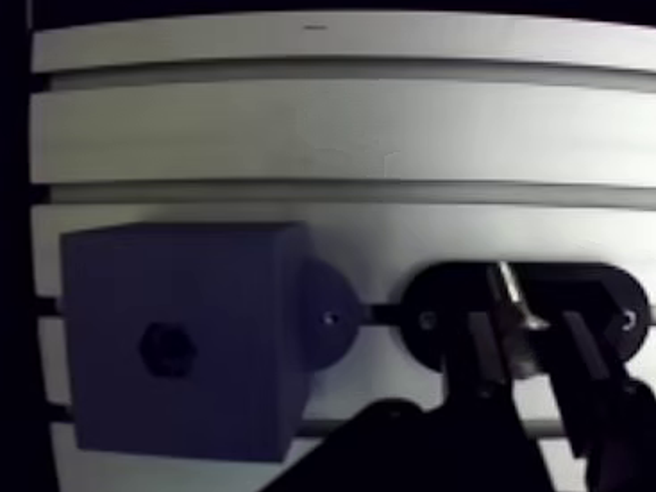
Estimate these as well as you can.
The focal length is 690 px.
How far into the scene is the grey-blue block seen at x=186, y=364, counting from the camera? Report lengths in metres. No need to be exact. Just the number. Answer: 0.22
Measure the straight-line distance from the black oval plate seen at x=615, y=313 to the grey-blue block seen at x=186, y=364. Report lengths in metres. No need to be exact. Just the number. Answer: 0.17
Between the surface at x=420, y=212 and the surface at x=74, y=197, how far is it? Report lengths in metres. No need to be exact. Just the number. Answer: 0.15
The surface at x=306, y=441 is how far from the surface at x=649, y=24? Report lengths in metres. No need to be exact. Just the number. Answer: 0.23
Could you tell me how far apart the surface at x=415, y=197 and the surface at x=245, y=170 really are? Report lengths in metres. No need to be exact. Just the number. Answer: 0.07
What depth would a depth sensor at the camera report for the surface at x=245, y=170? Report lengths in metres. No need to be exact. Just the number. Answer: 0.28
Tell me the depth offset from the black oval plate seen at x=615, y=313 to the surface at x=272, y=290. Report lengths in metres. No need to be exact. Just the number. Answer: -0.05
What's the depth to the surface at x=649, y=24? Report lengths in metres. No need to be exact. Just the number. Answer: 0.26
